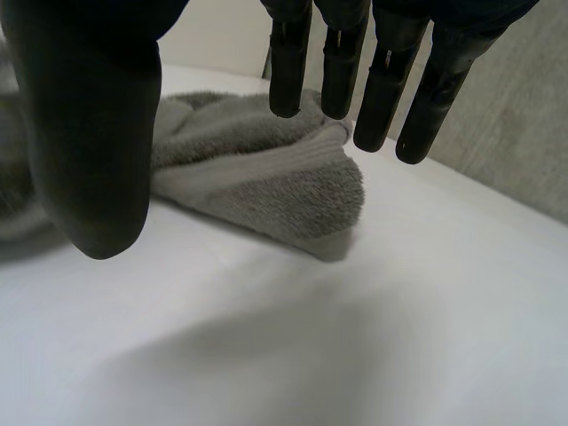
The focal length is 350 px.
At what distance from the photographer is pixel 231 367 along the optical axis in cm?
17.9

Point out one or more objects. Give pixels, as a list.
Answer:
- towel (267, 186)

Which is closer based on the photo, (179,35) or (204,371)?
(204,371)

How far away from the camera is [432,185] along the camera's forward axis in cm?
49.4

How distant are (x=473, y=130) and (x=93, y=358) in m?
0.634

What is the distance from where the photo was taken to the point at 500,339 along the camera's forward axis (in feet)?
0.787

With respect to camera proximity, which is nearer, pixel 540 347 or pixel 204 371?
pixel 204 371

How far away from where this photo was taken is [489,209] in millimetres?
474

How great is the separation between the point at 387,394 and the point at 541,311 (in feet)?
0.580

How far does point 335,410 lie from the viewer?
173 millimetres

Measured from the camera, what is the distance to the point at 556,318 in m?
0.274

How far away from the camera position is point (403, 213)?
1.211 feet

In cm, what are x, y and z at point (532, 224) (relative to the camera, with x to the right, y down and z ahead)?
(34.0, 2.0, 46.8)

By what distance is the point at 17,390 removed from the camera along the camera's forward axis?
0.478 feet

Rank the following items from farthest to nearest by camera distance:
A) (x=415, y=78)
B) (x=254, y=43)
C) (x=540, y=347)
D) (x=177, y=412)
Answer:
(x=254, y=43)
(x=415, y=78)
(x=540, y=347)
(x=177, y=412)

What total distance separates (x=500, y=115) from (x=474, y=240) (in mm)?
314

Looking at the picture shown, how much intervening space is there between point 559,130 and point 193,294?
577 mm

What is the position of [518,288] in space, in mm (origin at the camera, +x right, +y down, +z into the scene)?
(205, 68, 299)
